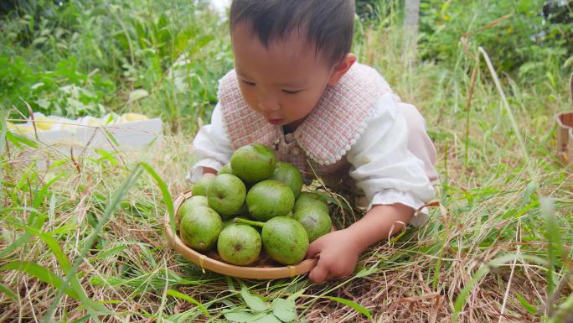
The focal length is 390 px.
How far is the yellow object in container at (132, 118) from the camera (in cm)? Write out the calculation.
Opposite edges: (120, 119), (149, 118)
True size ≈ 6.1 cm
Size in pixels = √((149 − 120)² + (119 − 118)²) = 29 px
Distance from the camera = focal length × true size ÷ size in pixels = 390 × 6.1 ÷ 29 = 82.0 cm
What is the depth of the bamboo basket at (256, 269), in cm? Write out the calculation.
Opposite edges: (173, 199), (309, 271)
True size ≈ 16.4 cm
Size in pixels = √((309 − 173)² + (271 − 199)²) = 154 px
Distance from the camera = focal length × true size ÷ size in pixels = 390 × 16.4 ÷ 154 = 41.5 cm
